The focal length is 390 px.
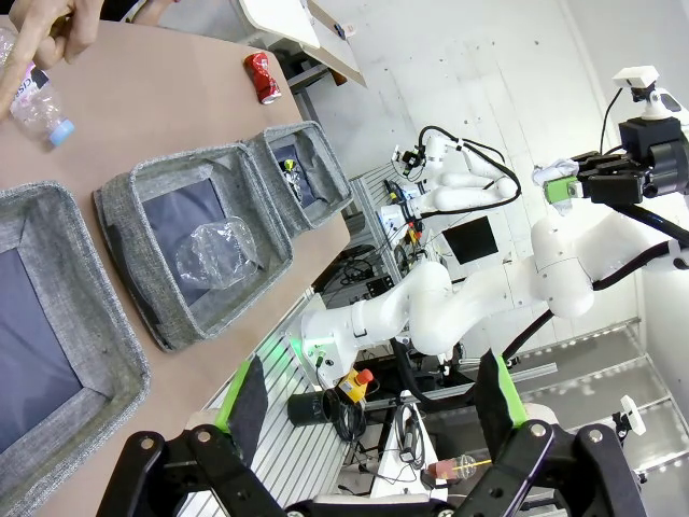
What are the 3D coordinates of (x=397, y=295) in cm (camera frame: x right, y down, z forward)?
(12.2, 7.3, 94.7)

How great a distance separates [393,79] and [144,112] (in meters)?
3.086

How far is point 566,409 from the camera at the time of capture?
105.92 inches

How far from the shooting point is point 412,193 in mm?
2240

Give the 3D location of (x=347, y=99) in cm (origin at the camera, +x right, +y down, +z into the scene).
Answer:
(-0.7, -150.8, 332.8)

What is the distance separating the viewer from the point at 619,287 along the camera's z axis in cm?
316.0

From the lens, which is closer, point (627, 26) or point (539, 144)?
point (627, 26)

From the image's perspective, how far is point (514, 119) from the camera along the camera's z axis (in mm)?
3002

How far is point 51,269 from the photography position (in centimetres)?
32.0

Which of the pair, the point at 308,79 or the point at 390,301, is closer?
the point at 390,301

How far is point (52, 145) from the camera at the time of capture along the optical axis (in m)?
0.352

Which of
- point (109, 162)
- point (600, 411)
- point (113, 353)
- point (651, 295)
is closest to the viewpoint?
point (113, 353)

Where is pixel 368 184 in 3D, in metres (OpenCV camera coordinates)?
(0.117, -0.454, 2.152)

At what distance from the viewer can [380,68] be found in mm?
3148

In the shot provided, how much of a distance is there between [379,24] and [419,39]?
38.2 cm

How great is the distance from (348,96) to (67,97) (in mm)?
3242

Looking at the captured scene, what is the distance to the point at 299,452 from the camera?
2.815 ft

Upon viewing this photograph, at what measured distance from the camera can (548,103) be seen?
2861 millimetres

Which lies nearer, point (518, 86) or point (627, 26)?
point (627, 26)

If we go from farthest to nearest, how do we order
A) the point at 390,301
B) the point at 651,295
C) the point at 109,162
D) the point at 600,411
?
the point at 651,295, the point at 600,411, the point at 390,301, the point at 109,162

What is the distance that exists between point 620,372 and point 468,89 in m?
2.809

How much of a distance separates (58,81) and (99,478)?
47.8 cm

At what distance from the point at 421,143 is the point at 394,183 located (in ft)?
1.653
